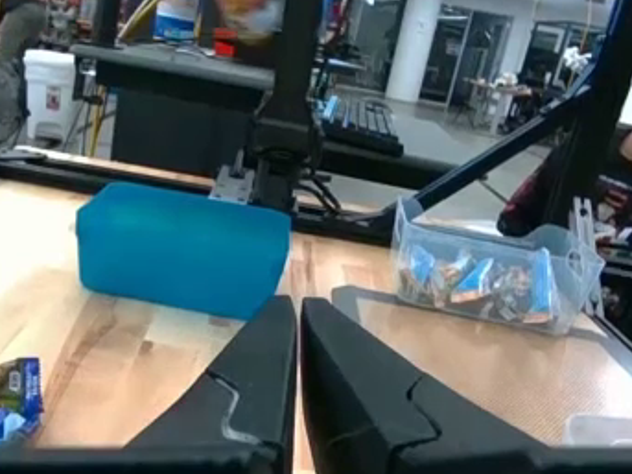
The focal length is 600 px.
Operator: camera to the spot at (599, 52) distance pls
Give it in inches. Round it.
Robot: Around 33 in
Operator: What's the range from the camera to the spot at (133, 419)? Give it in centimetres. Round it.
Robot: Around 38 cm
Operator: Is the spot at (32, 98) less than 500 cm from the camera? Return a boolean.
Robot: True
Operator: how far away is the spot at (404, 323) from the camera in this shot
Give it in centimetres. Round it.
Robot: Around 62 cm
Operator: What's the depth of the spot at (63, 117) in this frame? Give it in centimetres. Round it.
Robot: Around 331 cm
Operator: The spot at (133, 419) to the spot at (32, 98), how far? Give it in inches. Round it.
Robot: Around 132 in
